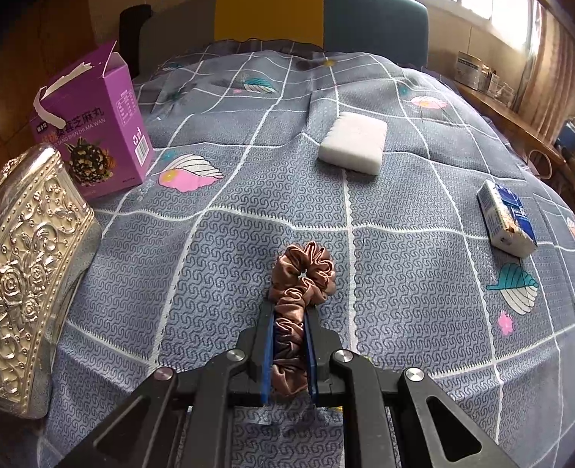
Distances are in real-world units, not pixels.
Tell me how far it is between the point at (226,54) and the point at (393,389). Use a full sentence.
As the crow flies, the point at (226,54) to the point at (393,389) is 35.0 inches.
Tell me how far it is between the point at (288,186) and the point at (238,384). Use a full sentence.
As the crow flies, the point at (288,186) to the point at (238,384) is 5.8 inches.
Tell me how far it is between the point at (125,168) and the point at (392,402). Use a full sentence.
As the crow flies, the point at (125,168) to the point at (392,402) is 10.0 inches.
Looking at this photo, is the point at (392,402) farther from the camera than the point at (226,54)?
no
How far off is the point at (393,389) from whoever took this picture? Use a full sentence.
Judging by eye, the point at (393,389) is 2.3 inches from the camera.
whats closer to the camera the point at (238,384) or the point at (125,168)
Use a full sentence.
Of the point at (238,384) and the point at (125,168), the lower depth value goes to the point at (238,384).
